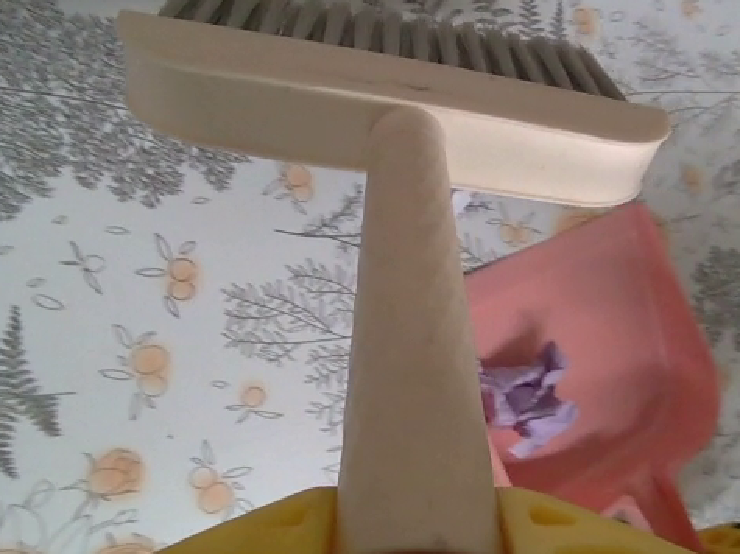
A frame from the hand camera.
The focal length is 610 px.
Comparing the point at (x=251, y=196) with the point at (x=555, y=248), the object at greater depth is the point at (x=555, y=248).
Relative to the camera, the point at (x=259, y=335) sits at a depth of 10.0 inches.
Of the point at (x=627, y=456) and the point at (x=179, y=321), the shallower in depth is the point at (x=179, y=321).
